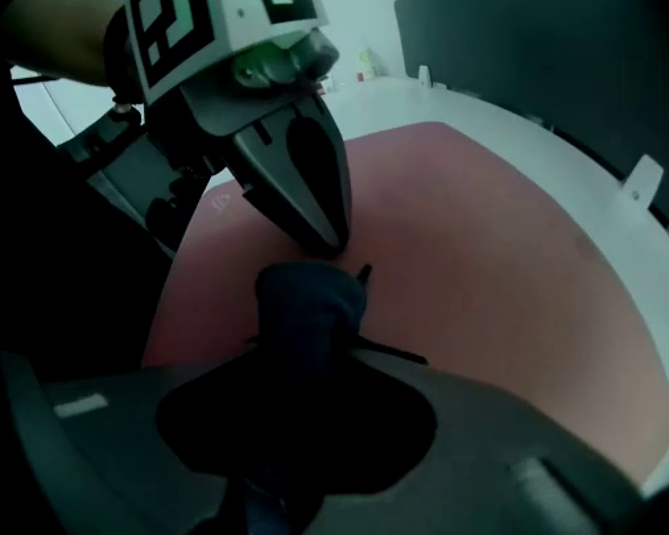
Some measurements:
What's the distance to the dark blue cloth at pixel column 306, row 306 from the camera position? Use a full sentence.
The camera is separated from the dark blue cloth at pixel column 306, row 306 by 9.7 centimetres.
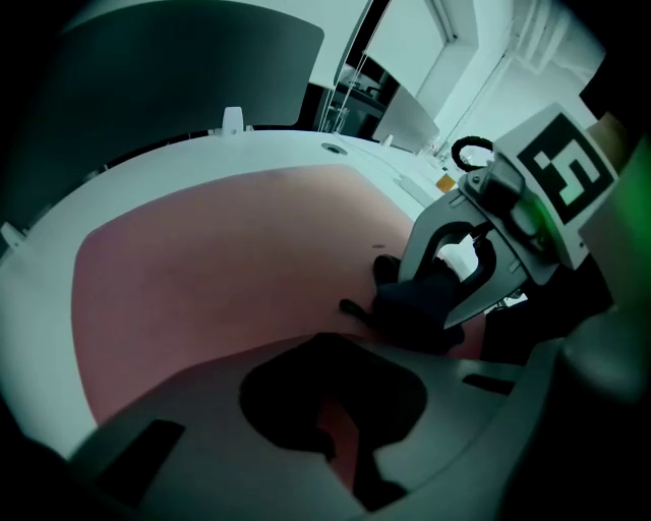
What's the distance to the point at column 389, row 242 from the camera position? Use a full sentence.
The camera is separated from the point at column 389, row 242 by 19.0 centimetres.
